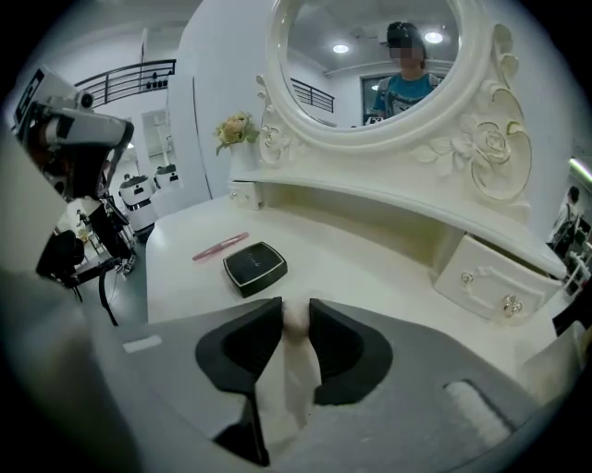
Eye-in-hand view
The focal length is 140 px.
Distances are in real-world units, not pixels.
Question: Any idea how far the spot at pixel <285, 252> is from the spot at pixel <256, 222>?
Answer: 13.3 cm or so.

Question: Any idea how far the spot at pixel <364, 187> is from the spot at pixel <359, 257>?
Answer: 9.6 cm or so.

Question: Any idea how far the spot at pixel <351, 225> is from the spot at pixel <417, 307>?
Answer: 18.1 cm or so.

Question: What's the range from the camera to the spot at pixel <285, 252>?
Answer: 20.6 cm or so.

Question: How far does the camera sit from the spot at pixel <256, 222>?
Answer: Roughly 30.5 cm from the viewpoint.

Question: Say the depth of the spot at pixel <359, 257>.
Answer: Roughly 18.6 cm from the viewpoint.

